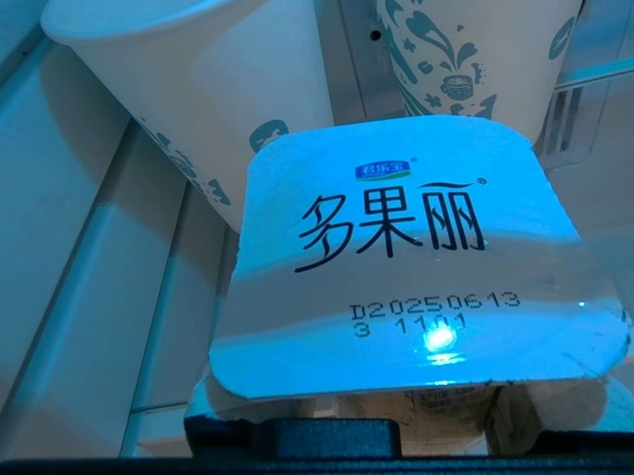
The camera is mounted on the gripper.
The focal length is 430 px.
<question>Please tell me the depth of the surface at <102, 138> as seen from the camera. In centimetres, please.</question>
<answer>approx. 22.2 cm</answer>
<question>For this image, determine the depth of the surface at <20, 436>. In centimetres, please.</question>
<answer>approx. 15.3 cm</answer>
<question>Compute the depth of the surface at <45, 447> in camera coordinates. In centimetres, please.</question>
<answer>approx. 16.0 cm</answer>
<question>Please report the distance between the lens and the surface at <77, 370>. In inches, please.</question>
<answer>approx. 7.1 in</answer>
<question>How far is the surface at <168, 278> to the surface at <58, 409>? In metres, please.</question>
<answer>approx. 0.094 m</answer>
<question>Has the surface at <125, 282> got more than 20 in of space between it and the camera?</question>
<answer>no</answer>
